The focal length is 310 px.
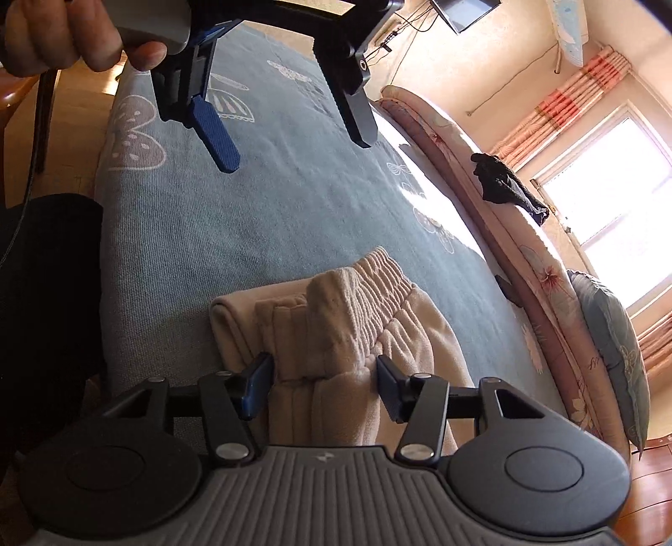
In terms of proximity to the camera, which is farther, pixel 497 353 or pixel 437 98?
pixel 437 98

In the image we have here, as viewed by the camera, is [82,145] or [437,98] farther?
[437,98]

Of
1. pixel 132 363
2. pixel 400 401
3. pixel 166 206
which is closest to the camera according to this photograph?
pixel 400 401

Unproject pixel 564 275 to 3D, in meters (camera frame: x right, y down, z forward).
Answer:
(0.780, -0.046, 0.805)

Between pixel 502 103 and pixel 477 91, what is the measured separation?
351 millimetres

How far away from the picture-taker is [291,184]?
32.1 cm

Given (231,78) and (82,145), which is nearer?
(231,78)

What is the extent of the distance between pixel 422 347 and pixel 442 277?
11.91 inches

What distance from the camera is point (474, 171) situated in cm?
91.4

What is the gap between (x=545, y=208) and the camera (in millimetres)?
998

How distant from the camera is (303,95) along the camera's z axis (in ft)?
1.77

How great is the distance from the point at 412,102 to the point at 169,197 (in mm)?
1243

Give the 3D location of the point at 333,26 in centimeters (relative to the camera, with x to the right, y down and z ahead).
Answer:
(0.3, -10.0, 8.8)

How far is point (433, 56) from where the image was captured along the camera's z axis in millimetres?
1483

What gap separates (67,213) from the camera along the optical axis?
0.17m

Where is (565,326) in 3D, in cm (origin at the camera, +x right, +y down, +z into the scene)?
(75.9, 11.8, 77.4)

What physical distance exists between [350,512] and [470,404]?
2.23 inches

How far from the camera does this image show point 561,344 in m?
0.78

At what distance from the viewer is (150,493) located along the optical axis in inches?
1.58

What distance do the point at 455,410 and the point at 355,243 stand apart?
264mm

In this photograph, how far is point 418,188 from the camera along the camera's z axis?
2.190 feet

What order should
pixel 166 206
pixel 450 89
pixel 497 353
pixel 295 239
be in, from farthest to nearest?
pixel 450 89
pixel 497 353
pixel 295 239
pixel 166 206

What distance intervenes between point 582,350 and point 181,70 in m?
1.12
